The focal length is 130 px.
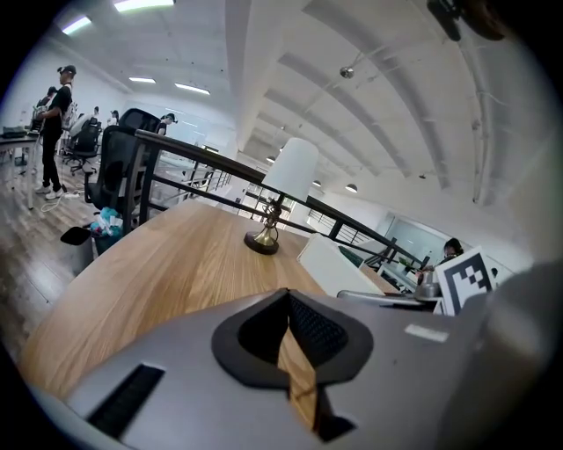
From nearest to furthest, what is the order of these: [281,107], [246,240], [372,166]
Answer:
[246,240], [281,107], [372,166]

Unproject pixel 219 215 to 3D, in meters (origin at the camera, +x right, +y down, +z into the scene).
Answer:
(-0.288, -0.039, 0.571)

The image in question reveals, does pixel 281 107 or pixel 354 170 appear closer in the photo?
pixel 281 107

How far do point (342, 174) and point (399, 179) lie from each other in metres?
2.52

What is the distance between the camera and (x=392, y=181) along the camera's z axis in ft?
14.29

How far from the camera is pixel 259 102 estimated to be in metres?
3.15

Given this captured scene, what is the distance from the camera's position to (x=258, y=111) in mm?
3561

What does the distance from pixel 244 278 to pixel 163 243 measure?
219 millimetres

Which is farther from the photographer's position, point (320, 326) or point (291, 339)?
point (291, 339)

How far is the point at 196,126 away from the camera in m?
3.63

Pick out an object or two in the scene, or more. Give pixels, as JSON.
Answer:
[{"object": "tube", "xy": [378, 299]}]

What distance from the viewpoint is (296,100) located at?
114.08 inches

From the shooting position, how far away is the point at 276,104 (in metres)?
3.22

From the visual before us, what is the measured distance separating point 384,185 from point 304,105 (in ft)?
14.39

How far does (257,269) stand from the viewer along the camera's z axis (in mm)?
346

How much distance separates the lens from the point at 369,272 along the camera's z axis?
2.353 feet

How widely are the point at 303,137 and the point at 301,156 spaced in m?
5.15

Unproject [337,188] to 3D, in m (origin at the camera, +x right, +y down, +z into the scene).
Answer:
(2.552, -1.677, 5.859)
